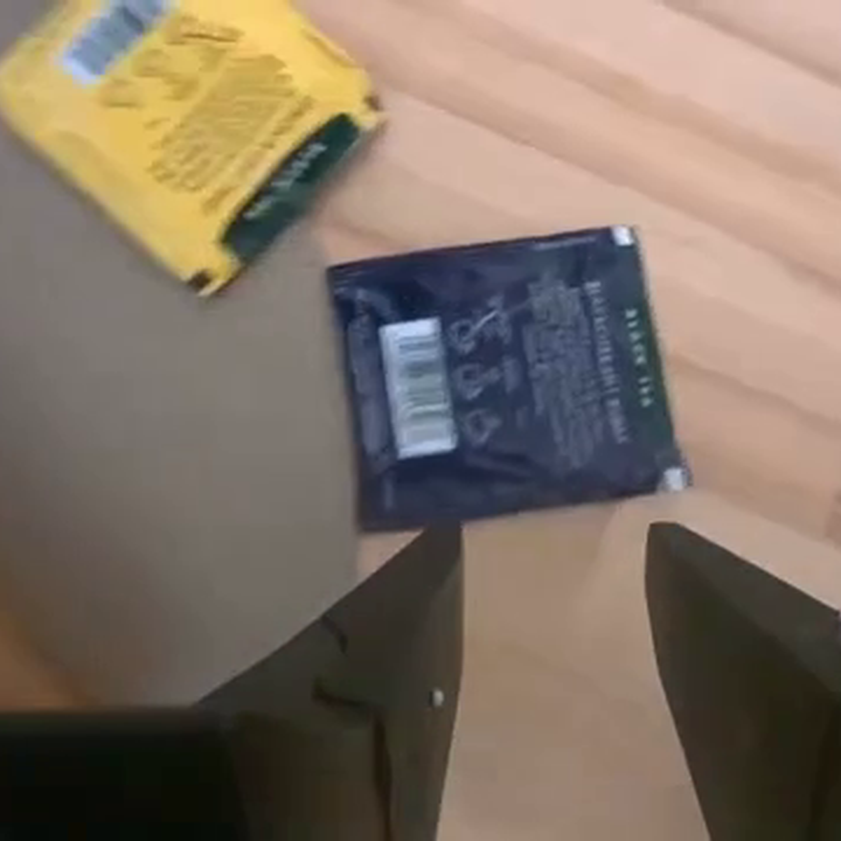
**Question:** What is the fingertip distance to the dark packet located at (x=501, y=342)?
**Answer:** 0.082 metres from the fingertips.

